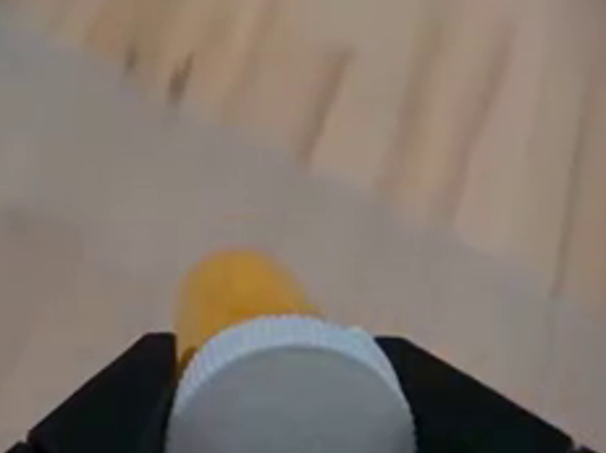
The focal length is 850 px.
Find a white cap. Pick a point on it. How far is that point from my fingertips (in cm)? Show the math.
Where the fingertips would meet: pixel (284, 387), depth ≈ 11.0 cm
White cap: pixel (289, 443), depth ≈ 8.5 cm
Ahead = object depth - fingertip depth = 8.5 - 11.0 = -2.5 cm
Right of the fingertips ≈ -0.2 cm
Down from the fingertips ≈ 0.1 cm
Total distance = √(ahead² + right² + down²) = √((-2.5)² + (-0.2)² + 0.1²) = 2.5 cm
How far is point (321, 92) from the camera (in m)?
0.301
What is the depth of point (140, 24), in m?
0.308
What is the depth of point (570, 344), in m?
0.266
